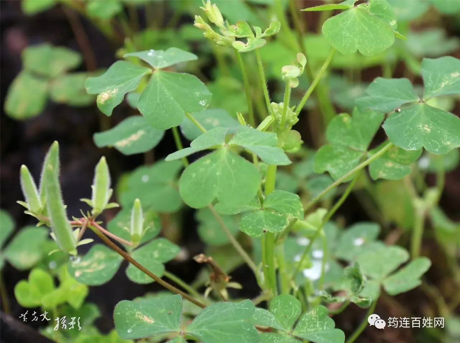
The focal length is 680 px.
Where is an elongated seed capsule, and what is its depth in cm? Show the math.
Position in the image: (58, 212)
Edge pixels: (47, 165), (69, 253)
Span in pixels = √((69 − 47)² + (253 − 165)²) = 91 px
True span ≈ 1.3 cm
Depth = focal length × true span / span in pixels = 680 × 1.3 / 91 = 9.7 cm
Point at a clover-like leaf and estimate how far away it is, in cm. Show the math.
Position in the image: (266, 213)
Edge pixels: (218, 211), (302, 207)
Span in pixels = √((302 − 218)² + (211 − 207)²) = 84 px
True span ≈ 1.3 cm
Depth = focal length × true span / span in pixels = 680 × 1.3 / 84 = 10.5 cm
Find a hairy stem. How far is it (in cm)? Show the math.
Position in the image: (144, 268)
Edge pixels: (89, 227), (203, 308)
Span in pixels = √((203 − 89)² + (308 − 227)²) = 140 px
True span ≈ 2.3 cm
Depth = focal length × true span / span in pixels = 680 × 2.3 / 140 = 11.2 cm
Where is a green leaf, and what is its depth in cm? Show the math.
Position in the image: (219, 179)
Edge pixels: (179, 185), (259, 174)
Span in pixels = √((259 − 179)² + (185 − 174)²) = 81 px
True span ≈ 1.2 cm
Depth = focal length × true span / span in pixels = 680 × 1.2 / 81 = 10.1 cm
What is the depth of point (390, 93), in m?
0.122
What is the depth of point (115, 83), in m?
0.118
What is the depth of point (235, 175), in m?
0.101
